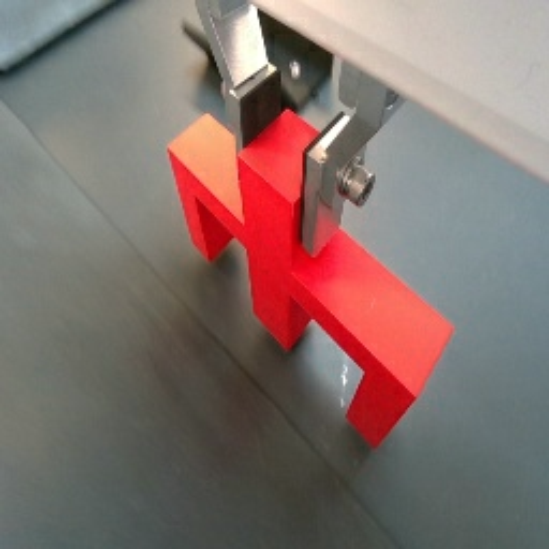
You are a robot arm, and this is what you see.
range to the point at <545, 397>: 20.3 centimetres
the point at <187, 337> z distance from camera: 20.1 centimetres
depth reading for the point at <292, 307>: 18.5 centimetres
